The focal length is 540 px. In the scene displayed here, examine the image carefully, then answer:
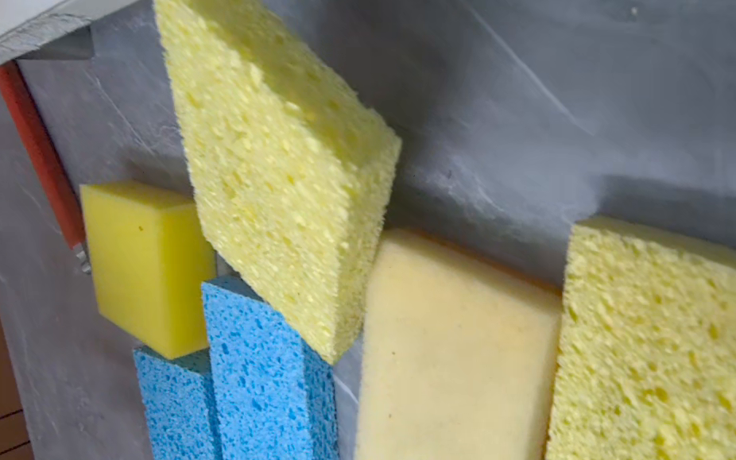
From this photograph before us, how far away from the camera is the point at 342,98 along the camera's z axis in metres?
0.136

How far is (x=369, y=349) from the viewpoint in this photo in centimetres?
19.5

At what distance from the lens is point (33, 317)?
54.5cm

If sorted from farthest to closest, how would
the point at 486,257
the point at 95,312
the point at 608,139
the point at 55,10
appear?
1. the point at 95,312
2. the point at 55,10
3. the point at 486,257
4. the point at 608,139

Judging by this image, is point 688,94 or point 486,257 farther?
point 486,257

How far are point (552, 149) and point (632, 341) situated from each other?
5.7 cm

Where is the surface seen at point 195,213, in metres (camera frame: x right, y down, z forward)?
(-0.078, -0.008, 0.288)

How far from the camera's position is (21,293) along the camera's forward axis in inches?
21.81

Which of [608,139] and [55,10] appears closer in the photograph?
[608,139]

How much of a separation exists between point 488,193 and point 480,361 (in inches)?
1.98

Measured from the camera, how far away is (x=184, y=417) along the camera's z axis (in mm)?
327

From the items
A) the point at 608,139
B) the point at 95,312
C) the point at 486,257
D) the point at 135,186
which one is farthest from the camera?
the point at 95,312

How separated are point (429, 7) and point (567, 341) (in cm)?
10.8

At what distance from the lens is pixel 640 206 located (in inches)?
5.28

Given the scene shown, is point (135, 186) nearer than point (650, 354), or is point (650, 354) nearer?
point (650, 354)

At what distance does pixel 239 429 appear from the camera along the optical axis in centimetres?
28.8

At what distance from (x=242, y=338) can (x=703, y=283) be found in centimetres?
20.8

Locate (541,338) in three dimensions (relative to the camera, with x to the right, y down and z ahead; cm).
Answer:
(4.9, 2.8, 14.3)

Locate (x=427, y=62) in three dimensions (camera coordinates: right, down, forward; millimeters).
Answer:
(21, -52, 179)

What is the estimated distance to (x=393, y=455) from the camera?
19.6cm

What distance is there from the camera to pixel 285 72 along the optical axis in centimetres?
13.8

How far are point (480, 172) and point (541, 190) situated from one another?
0.023 metres

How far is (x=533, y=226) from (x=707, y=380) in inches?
2.59
